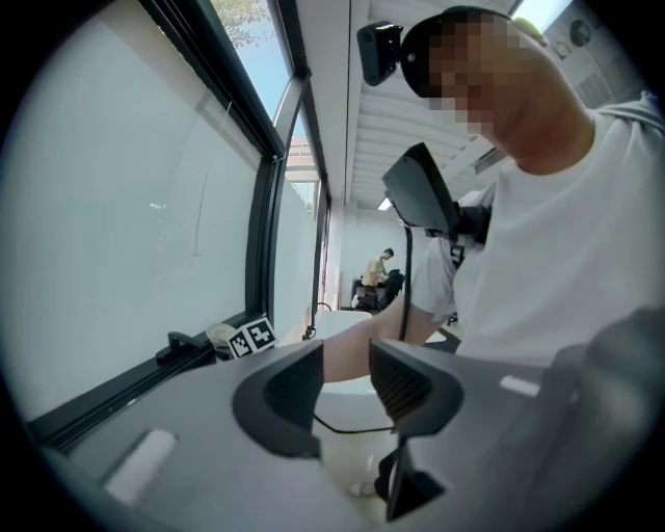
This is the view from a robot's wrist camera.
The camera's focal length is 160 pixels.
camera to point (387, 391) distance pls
8.6 cm
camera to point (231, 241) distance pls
45.0 cm
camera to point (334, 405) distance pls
57.3 cm
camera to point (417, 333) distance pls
26.3 cm
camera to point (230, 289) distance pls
45.5 cm
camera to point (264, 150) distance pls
49.5 cm
